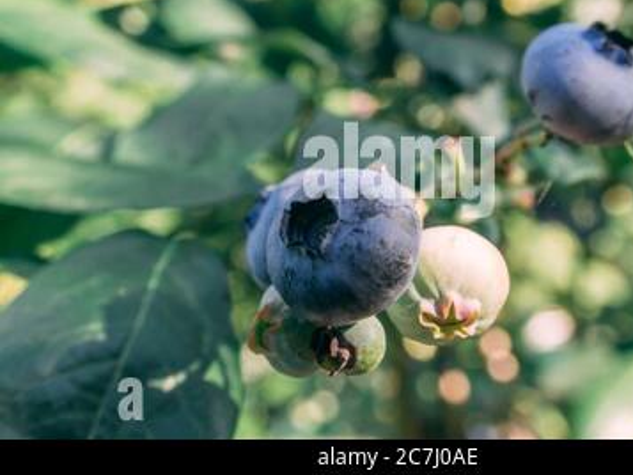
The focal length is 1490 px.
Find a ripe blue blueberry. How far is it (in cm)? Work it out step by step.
Pixel: (336, 243)
Endpoints: (249, 256), (419, 231)
Size in pixels = sqrt((419 - 249)^2 + (256 - 231)^2) = 172 px
Real size: about 1.6 cm
Depth = focal length * real size / size in pixels = 1490 * 1.6 / 172 = 13.9 cm
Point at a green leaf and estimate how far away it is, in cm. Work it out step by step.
Pixel: (213, 126)
Endpoints: (114, 155), (298, 101)
Size in pixels = sqrt((298 - 114)^2 + (155 - 101)^2) = 192 px
Real size: about 2.6 cm
Depth = focal length * real size / size in pixels = 1490 * 2.6 / 192 = 20.2 cm
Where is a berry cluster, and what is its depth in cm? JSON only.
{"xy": [385, 240], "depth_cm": 14.0}
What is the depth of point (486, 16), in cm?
25.3
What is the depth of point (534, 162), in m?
0.19
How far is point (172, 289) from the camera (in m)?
0.18
